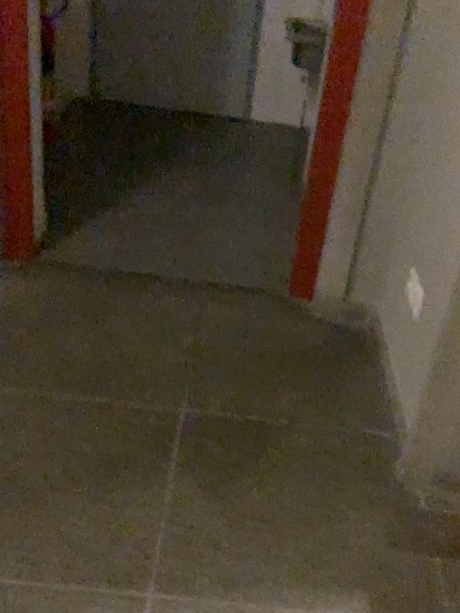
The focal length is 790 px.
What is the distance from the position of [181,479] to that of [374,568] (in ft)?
1.75

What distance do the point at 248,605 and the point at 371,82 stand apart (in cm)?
163

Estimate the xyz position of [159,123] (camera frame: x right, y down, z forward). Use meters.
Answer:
(-0.41, -1.06, 4.65)

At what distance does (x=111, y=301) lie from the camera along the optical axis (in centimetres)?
279

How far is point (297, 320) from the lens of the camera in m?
2.84

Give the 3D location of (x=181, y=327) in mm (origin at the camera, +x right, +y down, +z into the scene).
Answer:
(-165, 72, 2699)

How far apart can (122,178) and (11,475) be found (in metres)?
2.13

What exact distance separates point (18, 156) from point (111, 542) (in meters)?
1.52

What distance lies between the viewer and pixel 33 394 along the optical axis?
2270mm

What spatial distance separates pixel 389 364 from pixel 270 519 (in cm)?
77

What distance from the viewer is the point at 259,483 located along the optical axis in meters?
2.04

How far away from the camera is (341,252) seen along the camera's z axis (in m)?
2.77

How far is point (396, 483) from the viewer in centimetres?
209

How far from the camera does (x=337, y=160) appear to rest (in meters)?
2.58

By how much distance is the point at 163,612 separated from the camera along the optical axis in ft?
5.40

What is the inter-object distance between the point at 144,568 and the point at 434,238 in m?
1.23

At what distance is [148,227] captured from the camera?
3.37 meters

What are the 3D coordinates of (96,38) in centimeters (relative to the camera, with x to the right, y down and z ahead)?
(-79, -160, 479)
